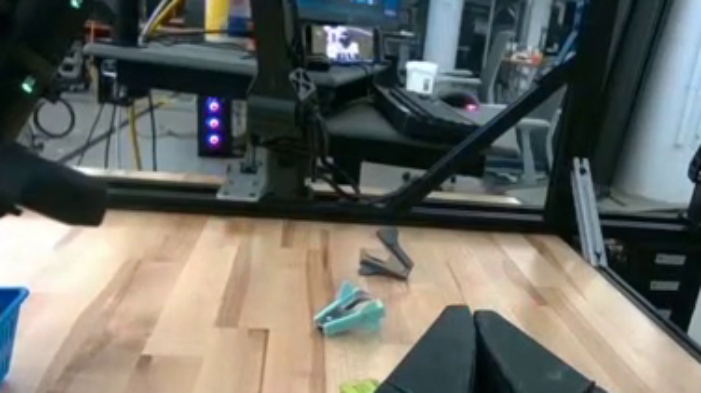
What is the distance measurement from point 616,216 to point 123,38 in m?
0.84

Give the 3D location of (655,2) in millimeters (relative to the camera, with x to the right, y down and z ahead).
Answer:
(1651, -1051, 3144)

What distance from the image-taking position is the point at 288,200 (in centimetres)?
76.8

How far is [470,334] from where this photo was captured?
0.09 meters

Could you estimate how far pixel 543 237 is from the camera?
30.61 inches

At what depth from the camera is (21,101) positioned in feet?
1.16

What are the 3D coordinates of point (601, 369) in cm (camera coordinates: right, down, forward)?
(20.3, 14.0, 46.1)

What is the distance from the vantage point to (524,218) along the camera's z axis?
0.79 m

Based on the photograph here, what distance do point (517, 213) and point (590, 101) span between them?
0.18 meters

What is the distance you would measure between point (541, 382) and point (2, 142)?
0.36m

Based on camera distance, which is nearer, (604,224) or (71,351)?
(71,351)

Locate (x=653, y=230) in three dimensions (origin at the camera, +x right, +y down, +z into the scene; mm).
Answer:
(428, 47, 806)

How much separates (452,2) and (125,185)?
356.4 centimetres

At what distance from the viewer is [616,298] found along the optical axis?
0.58 m

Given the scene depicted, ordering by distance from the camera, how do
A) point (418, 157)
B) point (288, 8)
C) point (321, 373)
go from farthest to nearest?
point (418, 157)
point (288, 8)
point (321, 373)

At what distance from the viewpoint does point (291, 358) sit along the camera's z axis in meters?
0.46

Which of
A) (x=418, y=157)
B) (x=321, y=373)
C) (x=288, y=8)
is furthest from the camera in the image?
(x=418, y=157)

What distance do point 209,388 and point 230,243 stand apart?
24.3 cm

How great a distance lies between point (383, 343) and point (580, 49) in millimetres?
453

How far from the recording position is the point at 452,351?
8.4 cm

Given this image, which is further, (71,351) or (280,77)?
(280,77)

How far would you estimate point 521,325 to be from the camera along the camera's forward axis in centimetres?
52.0

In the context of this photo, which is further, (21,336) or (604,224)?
(604,224)
